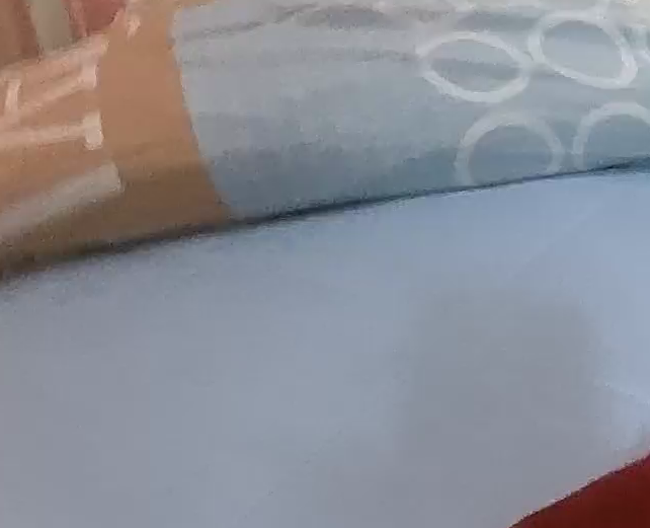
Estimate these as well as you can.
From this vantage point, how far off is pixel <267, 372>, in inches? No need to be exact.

13 in

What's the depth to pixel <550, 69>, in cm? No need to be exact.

49 cm

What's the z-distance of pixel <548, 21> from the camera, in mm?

506 mm

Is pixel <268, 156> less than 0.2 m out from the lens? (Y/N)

N

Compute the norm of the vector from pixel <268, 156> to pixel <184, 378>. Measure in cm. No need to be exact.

21 cm

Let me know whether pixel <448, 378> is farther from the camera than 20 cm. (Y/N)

Y

